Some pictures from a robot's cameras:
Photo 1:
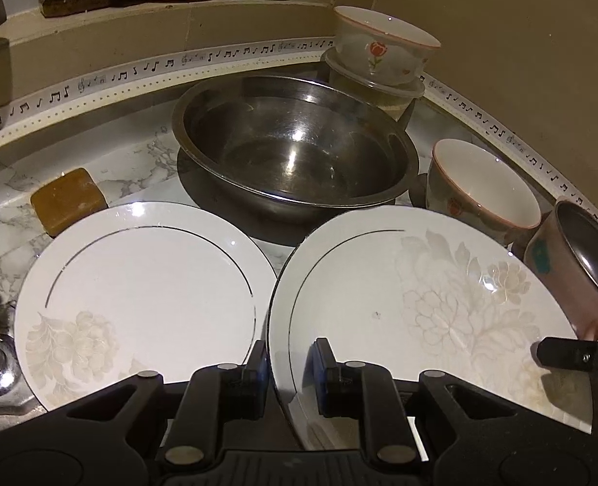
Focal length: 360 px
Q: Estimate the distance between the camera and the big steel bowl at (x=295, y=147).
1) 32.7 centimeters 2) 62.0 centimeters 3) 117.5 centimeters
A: 1)
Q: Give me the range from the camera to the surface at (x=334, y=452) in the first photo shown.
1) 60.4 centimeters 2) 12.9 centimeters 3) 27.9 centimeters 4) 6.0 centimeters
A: 4)
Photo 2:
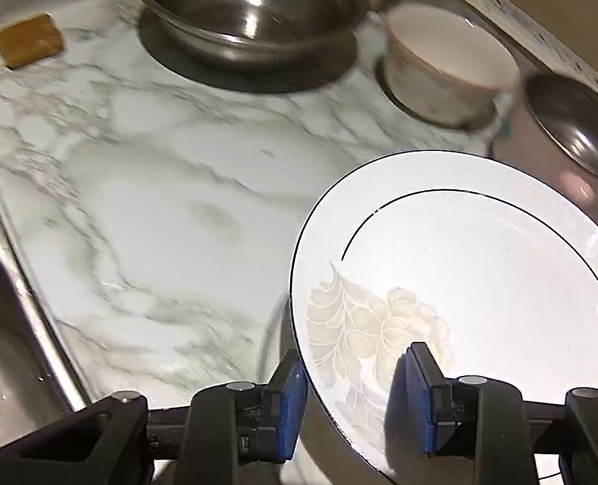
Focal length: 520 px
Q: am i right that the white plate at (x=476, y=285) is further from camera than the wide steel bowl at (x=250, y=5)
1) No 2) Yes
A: 1)
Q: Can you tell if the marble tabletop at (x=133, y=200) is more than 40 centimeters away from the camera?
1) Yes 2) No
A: 2)
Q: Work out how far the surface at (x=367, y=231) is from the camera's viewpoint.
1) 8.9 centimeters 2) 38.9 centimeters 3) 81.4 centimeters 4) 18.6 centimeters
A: 4)
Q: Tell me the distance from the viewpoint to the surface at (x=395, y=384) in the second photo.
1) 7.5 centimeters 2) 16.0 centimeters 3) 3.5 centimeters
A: 2)
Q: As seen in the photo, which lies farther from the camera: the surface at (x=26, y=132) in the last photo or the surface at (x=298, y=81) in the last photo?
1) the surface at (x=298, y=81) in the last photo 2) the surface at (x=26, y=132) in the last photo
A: 1)
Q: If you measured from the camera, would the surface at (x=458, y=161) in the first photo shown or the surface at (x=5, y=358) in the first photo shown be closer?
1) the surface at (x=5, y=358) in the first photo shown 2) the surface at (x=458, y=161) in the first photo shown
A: 1)
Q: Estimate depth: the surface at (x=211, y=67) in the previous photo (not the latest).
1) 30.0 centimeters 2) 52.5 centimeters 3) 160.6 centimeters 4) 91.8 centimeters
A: 1)
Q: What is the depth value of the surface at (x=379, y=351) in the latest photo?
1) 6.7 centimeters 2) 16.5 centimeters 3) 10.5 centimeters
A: 2)
